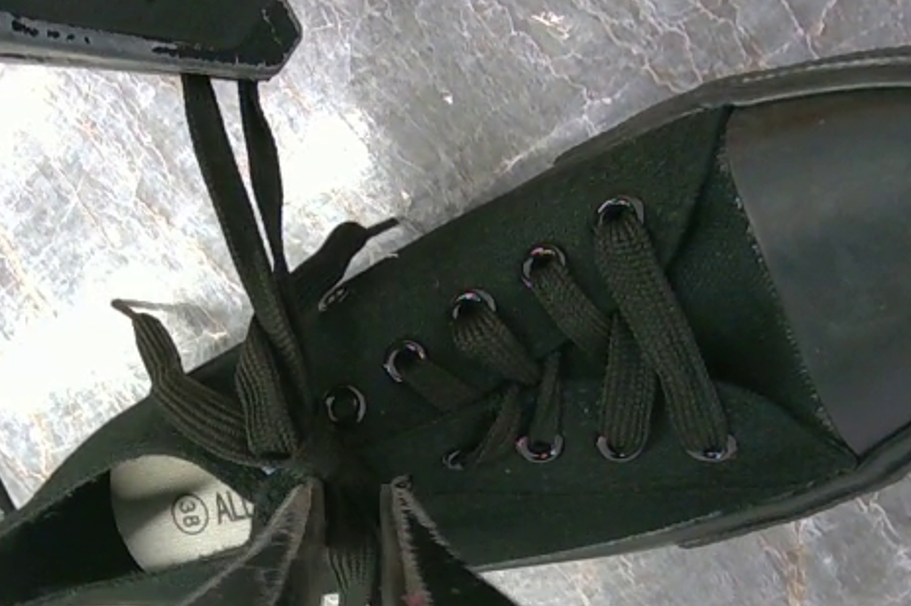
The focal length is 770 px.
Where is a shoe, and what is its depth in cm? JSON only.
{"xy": [705, 333], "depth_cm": 13.7}
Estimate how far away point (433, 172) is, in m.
0.196
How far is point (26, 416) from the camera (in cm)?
28.2
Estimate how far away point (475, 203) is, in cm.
19.4
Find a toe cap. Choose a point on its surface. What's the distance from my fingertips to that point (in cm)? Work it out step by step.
Where the fingertips would meet: at (352, 506), depth: about 14.9 cm
Toe cap: at (866, 189), depth: about 12.0 cm
Forward = object depth - fingertip depth = 12.0 - 14.9 = -2.9 cm
Right of the fingertips: about 8.1 cm
Down from the fingertips: about -5.4 cm
Total distance = sqrt(forward^2 + right^2 + down^2) = sqrt((-2.9)^2 + 8.1^2 + (-5.4)^2) = 10.2 cm
